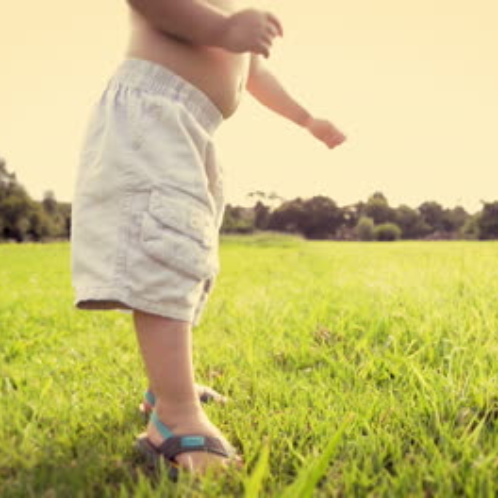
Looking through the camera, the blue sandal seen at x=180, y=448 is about 59.8 cm away.
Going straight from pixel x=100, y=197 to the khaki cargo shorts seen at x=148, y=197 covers 5.8 cm.
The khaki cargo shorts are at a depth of 61.7 cm.
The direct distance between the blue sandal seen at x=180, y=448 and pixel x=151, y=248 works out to 21.4 cm.
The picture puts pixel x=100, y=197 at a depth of 63.3 cm.
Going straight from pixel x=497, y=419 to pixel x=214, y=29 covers 51.0 cm.
